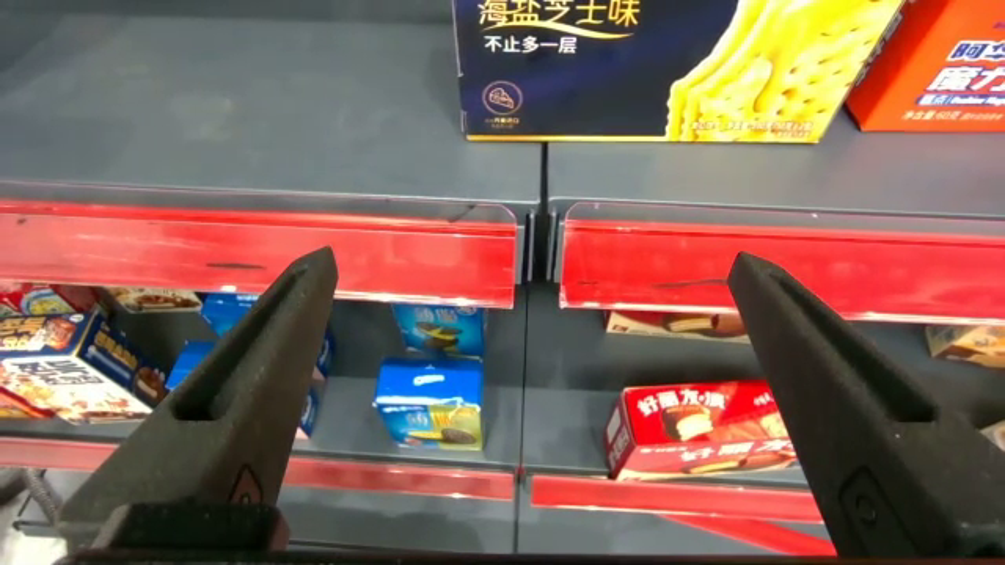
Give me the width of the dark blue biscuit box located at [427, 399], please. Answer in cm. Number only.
9.9
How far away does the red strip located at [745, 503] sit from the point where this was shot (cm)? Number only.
53.6
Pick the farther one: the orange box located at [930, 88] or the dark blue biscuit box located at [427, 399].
dark blue biscuit box
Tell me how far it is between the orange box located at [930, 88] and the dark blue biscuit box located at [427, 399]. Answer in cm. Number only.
40.3
